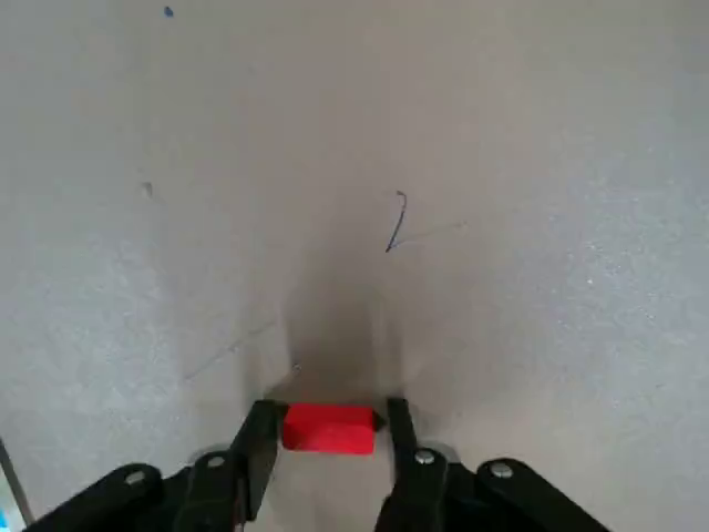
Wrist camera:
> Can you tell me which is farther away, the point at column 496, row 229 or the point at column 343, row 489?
point at column 343, row 489
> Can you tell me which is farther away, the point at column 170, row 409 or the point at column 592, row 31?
point at column 170, row 409
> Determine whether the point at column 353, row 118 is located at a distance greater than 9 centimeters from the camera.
yes
